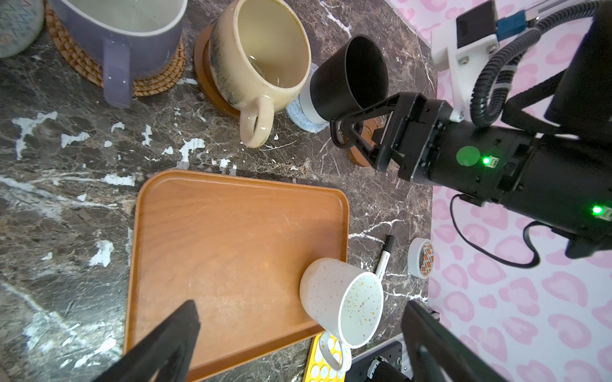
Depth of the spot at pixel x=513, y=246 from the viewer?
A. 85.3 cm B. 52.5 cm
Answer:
B. 52.5 cm
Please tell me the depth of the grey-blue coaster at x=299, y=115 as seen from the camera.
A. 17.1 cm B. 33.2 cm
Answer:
B. 33.2 cm
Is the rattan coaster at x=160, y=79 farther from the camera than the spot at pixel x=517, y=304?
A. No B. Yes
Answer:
A. No
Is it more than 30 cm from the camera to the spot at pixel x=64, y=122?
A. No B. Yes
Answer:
A. No
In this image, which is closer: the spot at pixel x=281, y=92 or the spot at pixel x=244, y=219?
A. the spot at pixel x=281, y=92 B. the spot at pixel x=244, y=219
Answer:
A. the spot at pixel x=281, y=92
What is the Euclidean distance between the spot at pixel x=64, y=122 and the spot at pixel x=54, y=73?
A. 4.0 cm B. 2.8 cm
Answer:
A. 4.0 cm
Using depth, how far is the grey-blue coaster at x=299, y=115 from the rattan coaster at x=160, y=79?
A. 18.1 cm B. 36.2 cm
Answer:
A. 18.1 cm
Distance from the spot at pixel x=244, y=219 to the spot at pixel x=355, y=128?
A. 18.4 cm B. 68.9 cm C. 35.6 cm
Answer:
A. 18.4 cm
